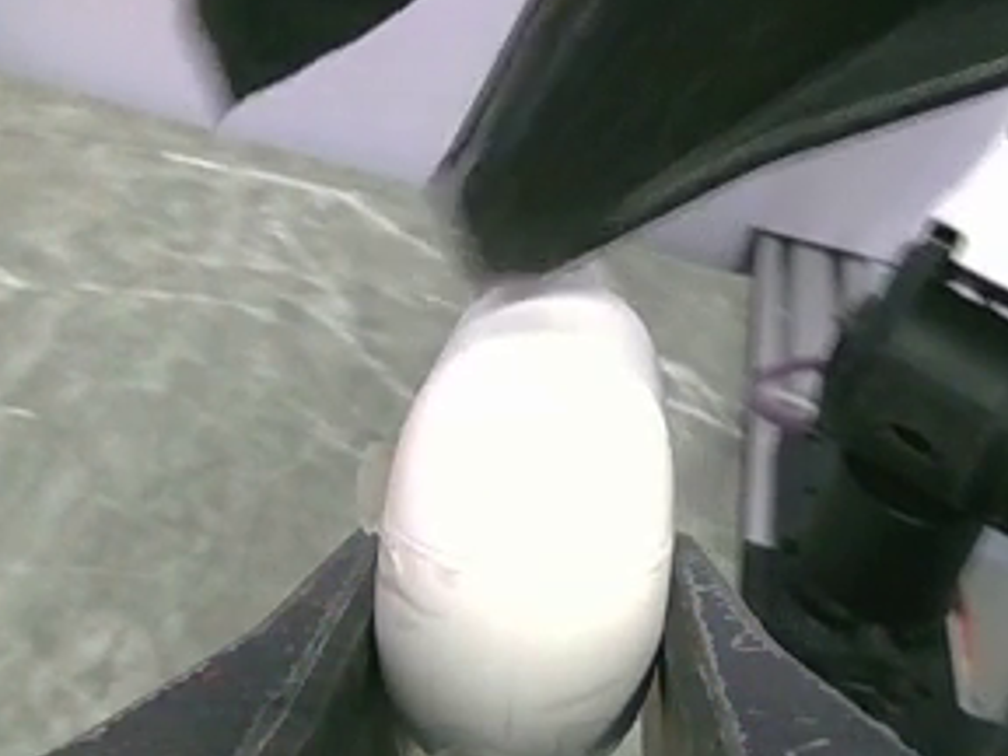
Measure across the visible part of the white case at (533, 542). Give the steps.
Physical size: about 2.4 cm
Edge pixels: (379, 542), (673, 542)
Apparent size = 673 - 379 = 294 px
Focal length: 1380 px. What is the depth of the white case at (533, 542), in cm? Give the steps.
Depth = focal length * physical size / apparent size = 1380 * 2.4 / 294 = 11.3 cm
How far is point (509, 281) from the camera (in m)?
0.13
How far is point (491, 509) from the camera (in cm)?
10.4
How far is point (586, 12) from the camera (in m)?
0.12
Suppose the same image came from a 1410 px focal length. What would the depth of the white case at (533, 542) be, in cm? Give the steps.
Depth = focal length * physical size / apparent size = 1410 * 2.4 / 294 = 11.5 cm
